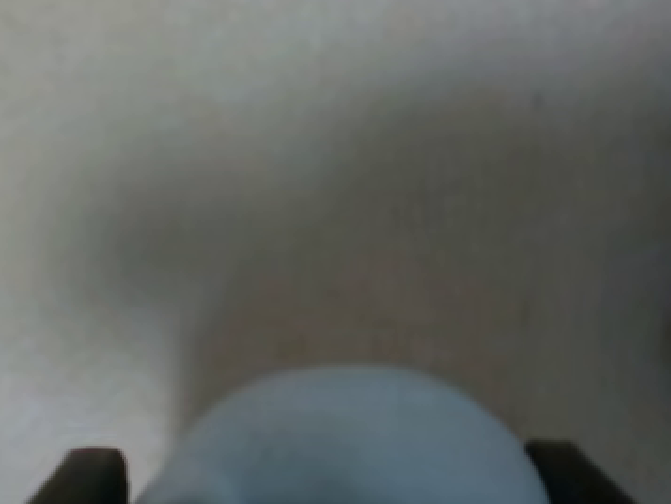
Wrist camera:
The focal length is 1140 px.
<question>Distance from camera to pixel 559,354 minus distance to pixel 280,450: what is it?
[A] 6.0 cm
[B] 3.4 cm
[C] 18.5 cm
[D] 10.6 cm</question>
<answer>[B] 3.4 cm</answer>
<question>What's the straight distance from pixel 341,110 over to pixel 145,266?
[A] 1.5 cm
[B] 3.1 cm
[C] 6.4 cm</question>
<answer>[B] 3.1 cm</answer>
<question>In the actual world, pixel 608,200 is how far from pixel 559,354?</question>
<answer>1.9 cm</answer>
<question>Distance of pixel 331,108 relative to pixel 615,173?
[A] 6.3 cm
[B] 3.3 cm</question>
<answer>[B] 3.3 cm</answer>
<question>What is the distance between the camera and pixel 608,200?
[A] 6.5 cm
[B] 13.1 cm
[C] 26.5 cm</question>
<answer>[B] 13.1 cm</answer>
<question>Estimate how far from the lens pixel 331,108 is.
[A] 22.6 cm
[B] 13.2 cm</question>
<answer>[B] 13.2 cm</answer>
